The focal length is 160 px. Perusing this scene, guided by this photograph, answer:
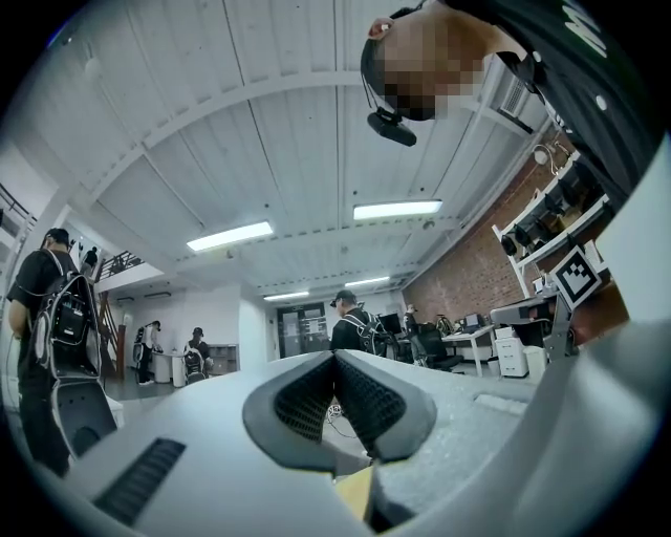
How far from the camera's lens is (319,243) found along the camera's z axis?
263.4 cm

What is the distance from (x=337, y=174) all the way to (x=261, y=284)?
3.686 m

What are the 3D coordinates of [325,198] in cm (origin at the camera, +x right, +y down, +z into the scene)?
(-11.5, -95.7, 200.7)

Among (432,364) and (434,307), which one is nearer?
(432,364)

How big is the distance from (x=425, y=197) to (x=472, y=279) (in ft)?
6.527

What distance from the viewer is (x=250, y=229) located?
169.2 cm

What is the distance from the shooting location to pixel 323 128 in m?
1.201

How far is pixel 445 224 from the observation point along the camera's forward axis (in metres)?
2.711

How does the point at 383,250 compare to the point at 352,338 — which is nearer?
the point at 352,338

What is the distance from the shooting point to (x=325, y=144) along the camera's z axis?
1350 millimetres

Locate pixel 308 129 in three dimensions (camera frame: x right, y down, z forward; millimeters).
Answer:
(-238, -1324, 1190)

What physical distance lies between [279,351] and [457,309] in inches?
206.50

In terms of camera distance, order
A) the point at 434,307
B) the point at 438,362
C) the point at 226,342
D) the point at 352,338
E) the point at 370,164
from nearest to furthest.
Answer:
the point at 352,338 → the point at 370,164 → the point at 438,362 → the point at 226,342 → the point at 434,307

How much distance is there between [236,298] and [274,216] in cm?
250.7

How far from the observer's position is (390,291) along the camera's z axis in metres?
5.649

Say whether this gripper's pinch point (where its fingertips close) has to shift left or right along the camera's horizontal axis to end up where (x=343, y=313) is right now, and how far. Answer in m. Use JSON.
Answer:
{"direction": "right", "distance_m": 0.077}

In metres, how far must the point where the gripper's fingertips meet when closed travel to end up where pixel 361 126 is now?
1.840

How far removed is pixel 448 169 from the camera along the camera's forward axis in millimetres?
1688

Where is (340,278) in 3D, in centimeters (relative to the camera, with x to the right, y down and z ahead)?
(17.2, 23.1, 446.6)

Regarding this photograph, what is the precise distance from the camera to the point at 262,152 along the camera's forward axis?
1.303 metres

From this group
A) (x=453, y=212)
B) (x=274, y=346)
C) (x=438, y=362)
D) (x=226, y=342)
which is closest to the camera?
(x=438, y=362)

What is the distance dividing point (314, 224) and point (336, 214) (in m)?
0.393

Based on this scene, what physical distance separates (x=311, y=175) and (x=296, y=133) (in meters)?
0.511

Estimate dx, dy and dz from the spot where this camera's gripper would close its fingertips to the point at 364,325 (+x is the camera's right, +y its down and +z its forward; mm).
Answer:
(228, 380, 1081)

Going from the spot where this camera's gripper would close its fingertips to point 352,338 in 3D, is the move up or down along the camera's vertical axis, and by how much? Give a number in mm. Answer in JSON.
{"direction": "down", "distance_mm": 468}

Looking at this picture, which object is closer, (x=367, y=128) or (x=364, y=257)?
(x=367, y=128)

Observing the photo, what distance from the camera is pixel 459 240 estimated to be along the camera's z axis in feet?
9.398
